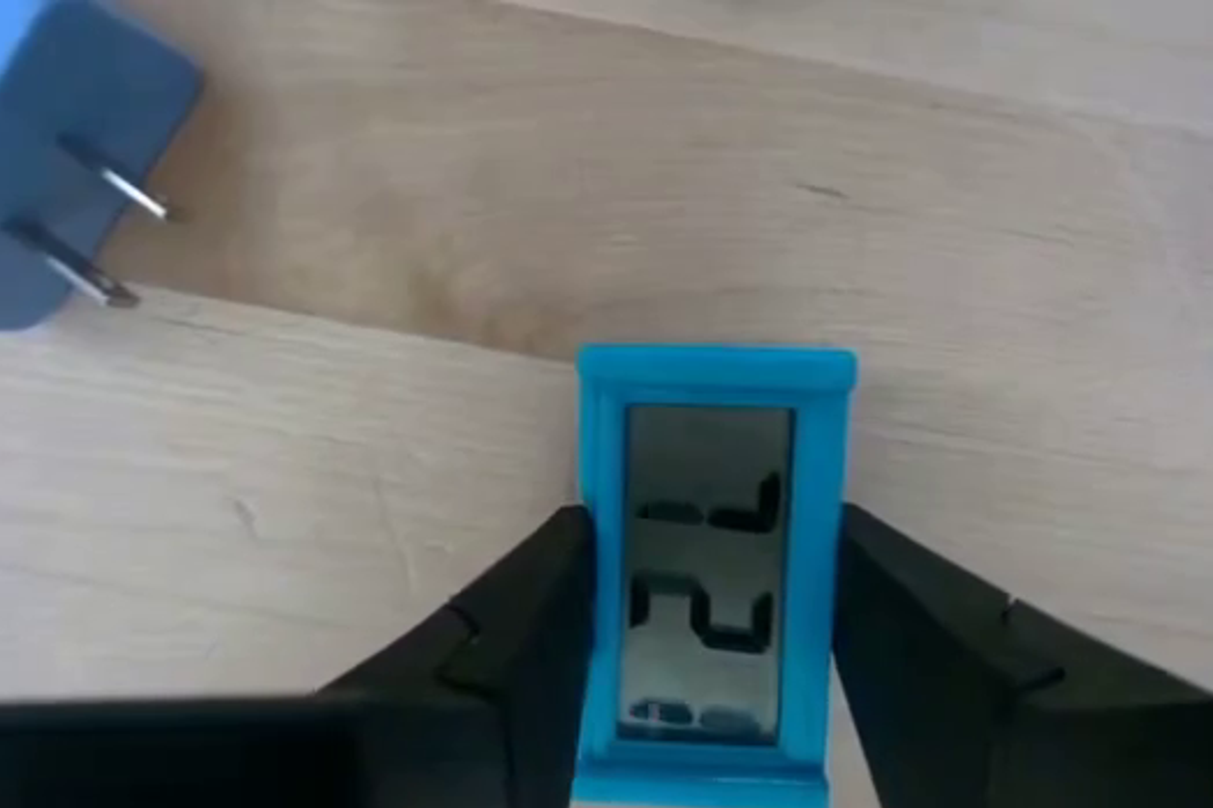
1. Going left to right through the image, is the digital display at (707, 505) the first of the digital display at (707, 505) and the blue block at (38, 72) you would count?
no
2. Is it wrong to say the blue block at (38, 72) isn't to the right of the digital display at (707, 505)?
no
